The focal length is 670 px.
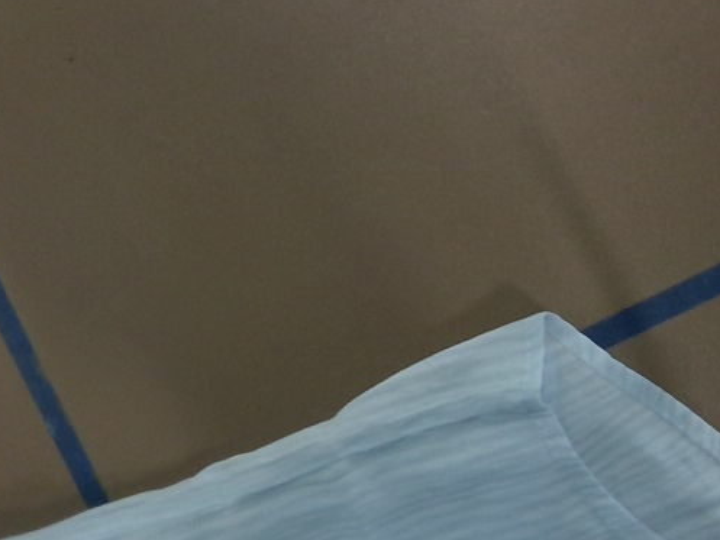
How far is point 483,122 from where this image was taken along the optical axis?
0.764 feet

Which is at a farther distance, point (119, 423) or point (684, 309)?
point (119, 423)

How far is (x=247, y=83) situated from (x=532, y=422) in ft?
0.52

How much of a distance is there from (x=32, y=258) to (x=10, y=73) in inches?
2.88

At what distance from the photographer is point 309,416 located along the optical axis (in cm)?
24.3

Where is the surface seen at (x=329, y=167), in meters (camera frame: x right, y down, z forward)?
(-0.011, -0.037, 0.243)

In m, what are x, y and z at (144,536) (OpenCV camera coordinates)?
(-0.080, 0.098, 0.249)

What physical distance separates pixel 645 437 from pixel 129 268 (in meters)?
0.19

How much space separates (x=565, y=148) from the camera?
22.7 cm

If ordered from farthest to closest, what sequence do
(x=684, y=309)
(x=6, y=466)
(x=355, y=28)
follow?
(x=6, y=466), (x=355, y=28), (x=684, y=309)

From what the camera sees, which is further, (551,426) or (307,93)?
(307,93)

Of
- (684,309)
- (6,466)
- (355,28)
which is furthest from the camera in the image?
(6,466)

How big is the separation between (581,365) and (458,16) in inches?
5.04

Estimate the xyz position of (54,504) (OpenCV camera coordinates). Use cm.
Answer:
(-11.8, 9.1, 26.2)

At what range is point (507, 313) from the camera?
230 mm

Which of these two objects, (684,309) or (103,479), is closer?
(684,309)

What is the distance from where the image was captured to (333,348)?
0.24m

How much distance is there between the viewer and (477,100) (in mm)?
233

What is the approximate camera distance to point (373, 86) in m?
0.24

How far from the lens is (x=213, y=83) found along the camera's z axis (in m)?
0.25

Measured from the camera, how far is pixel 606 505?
224 mm

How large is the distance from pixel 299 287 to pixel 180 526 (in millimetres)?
98

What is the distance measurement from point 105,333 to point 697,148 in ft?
0.73
